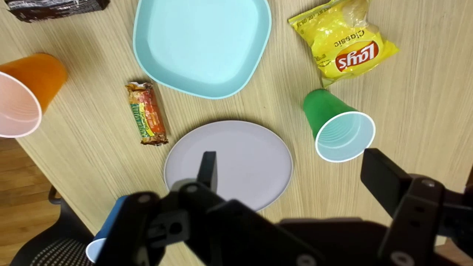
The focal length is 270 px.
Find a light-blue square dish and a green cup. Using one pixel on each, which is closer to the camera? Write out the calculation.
Light-blue square dish: pixel (201, 38), depth: about 42.1 cm
Green cup: pixel (344, 128), depth: about 46.5 cm
Comparison: 42.1 < 46.5
Answer: light-blue square dish
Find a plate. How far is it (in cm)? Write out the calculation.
Location: (253, 154)
Edges: (173, 146), (291, 176)
Apparent size = sqrt((291 - 173)^2 + (176 - 146)^2) = 122 px
True size: about 25.6 cm
Distance from the camera = focal length * true size / apparent size = 270 * 25.6 / 122 = 56.7 cm
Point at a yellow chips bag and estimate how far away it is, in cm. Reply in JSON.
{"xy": [349, 45], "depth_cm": 40.3}
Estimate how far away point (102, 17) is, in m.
0.39
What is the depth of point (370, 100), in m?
0.51
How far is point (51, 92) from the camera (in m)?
0.38
